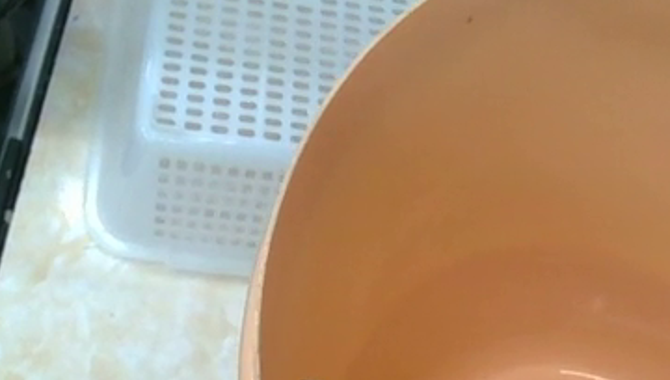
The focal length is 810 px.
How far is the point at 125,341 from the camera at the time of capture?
516mm

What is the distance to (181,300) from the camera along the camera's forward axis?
53.7cm

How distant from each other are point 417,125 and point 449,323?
0.07 m

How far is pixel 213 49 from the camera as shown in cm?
50.6

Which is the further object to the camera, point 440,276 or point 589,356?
point 589,356

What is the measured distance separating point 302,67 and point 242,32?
43mm

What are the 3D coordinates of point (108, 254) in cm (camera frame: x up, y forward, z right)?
(-4.4, 53.9, -15.3)

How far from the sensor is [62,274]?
0.53 m

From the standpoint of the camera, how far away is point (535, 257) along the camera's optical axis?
25.0cm

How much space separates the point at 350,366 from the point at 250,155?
280 millimetres

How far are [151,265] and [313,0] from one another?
204 mm

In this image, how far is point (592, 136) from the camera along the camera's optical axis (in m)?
0.24

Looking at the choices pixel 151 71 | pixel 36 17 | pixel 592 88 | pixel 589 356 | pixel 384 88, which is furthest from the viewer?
pixel 36 17

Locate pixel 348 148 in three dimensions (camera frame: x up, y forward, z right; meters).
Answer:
(0.009, 0.192, 0.003)

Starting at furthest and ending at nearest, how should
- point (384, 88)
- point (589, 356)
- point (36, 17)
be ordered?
1. point (36, 17)
2. point (589, 356)
3. point (384, 88)

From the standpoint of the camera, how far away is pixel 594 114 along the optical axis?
0.23 meters

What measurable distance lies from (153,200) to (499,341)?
0.31 m

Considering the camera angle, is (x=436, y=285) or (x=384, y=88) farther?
(x=436, y=285)

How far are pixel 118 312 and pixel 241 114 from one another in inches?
6.14

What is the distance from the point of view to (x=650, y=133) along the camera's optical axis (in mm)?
237

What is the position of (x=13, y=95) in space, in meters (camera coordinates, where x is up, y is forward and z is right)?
(0.065, 0.566, -0.225)

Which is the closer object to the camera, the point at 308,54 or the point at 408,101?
the point at 408,101

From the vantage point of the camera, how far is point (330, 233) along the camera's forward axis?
19.4cm
